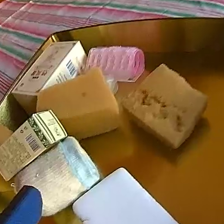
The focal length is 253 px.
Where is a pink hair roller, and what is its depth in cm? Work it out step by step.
Location: (116, 63)
Edges: (85, 62), (144, 64)
Size in pixels = √((144 − 85)² + (64 − 62)²) = 59 px
Physical size ≈ 7.4 cm
Depth = focal length × physical size / size in pixels = 253 × 7.4 / 59 = 31.7 cm
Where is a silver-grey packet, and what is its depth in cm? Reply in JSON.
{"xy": [59, 176], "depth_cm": 19.0}
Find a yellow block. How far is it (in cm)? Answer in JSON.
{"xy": [79, 106], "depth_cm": 23.2}
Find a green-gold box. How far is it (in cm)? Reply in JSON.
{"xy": [30, 143], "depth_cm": 19.9}
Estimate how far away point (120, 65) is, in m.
0.29
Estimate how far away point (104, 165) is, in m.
0.24
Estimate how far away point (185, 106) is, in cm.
22.5
